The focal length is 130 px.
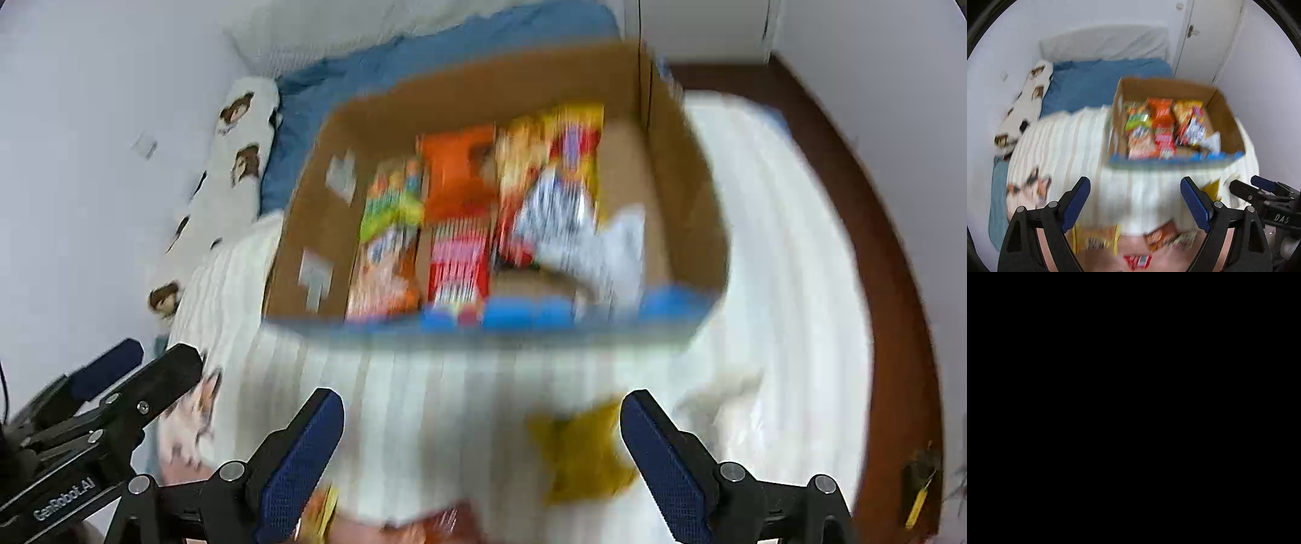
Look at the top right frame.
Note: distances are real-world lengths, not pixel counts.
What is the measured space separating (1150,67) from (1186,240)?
4.517 ft

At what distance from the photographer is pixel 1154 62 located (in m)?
1.226

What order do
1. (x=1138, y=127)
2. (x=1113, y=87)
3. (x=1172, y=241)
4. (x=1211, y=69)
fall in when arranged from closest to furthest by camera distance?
1. (x=1172, y=241)
2. (x=1138, y=127)
3. (x=1113, y=87)
4. (x=1211, y=69)

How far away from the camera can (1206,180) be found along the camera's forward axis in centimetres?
30.1

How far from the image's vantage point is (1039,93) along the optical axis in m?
0.794

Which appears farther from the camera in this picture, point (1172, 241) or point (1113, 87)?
point (1113, 87)

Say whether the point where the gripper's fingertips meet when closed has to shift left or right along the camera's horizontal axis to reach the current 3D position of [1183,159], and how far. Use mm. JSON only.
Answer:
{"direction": "right", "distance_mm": 93}

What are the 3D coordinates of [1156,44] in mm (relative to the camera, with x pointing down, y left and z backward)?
(-1108, -259, -1130)

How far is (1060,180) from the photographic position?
0.914 ft

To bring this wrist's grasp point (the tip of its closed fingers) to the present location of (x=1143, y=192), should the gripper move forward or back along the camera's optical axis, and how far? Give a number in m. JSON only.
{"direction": "forward", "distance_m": 0.160}

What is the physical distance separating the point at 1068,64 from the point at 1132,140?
137.7 centimetres

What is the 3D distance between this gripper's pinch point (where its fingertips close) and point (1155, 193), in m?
0.190

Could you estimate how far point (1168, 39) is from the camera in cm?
107.0

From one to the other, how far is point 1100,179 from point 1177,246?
0.261 m

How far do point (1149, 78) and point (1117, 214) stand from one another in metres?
0.363

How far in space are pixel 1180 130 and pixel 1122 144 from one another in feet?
0.535

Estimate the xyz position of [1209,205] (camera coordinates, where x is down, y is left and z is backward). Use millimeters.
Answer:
(42, -50, -67)

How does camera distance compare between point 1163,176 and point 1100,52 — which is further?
point 1100,52

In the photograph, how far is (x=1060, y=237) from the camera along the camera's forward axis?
4.3 centimetres

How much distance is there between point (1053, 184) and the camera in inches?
10.64

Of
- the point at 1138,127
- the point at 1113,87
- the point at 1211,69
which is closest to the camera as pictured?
the point at 1138,127

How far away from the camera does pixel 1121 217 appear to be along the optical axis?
258 mm

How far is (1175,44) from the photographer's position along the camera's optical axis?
117.6 centimetres

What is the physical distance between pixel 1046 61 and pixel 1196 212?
5.218 feet

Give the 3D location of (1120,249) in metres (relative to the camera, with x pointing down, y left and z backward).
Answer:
(0.256, 0.031, -0.224)

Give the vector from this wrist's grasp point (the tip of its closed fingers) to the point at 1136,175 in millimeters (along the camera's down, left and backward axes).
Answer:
(46, -6, -177)
